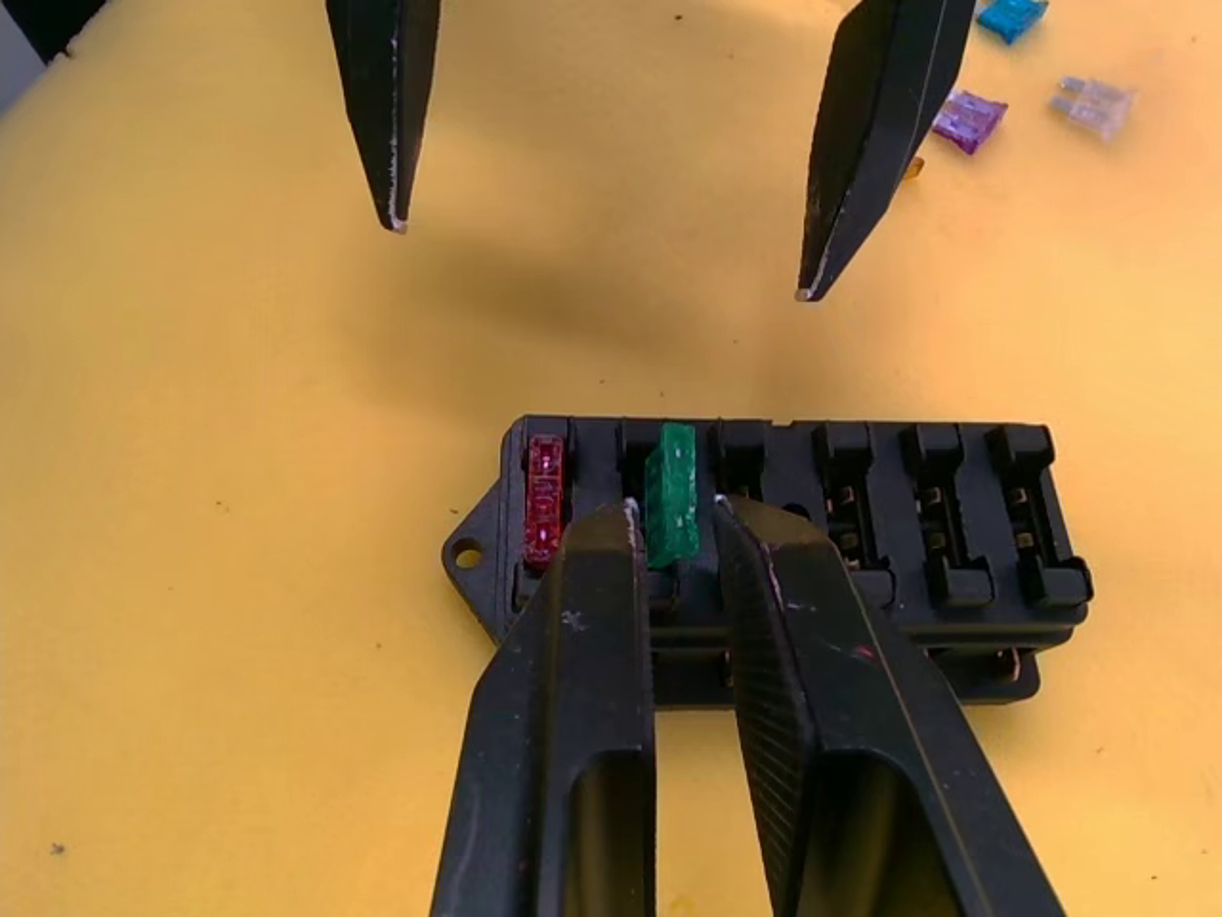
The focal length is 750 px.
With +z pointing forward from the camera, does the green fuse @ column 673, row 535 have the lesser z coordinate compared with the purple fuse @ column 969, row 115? yes
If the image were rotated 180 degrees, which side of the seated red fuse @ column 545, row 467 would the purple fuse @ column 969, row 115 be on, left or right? left
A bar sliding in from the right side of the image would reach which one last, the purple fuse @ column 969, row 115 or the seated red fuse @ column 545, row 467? the seated red fuse
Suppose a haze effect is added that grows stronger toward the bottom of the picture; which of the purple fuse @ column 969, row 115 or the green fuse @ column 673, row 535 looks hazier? the green fuse
